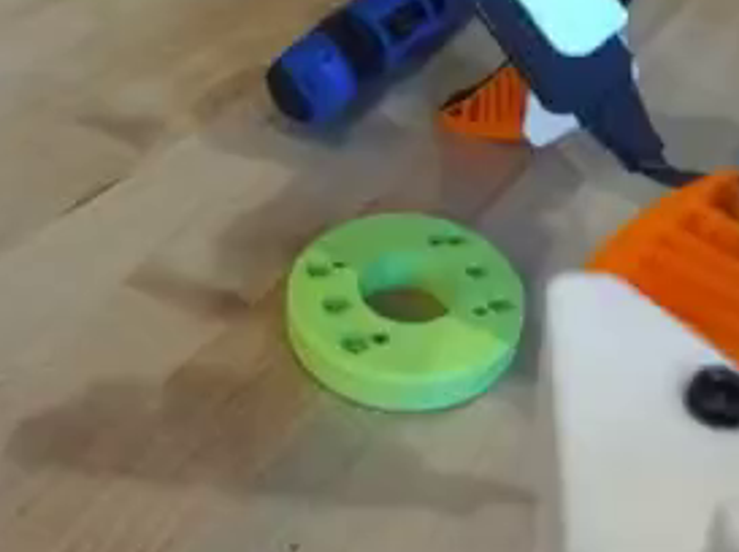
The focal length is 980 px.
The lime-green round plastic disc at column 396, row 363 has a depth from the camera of 33.9 cm.
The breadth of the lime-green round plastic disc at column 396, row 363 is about 8.6 cm.
